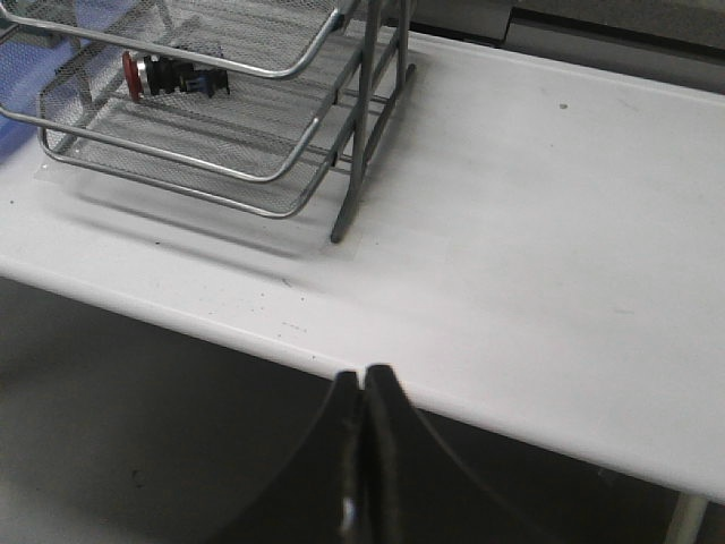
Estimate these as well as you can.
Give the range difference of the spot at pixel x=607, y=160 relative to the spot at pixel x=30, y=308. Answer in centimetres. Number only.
-68.2
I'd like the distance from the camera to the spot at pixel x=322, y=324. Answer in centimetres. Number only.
43.3
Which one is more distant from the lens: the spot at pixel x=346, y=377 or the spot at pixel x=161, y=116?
spot at pixel x=161, y=116
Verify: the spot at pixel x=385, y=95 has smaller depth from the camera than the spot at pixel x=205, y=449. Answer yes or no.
Yes.
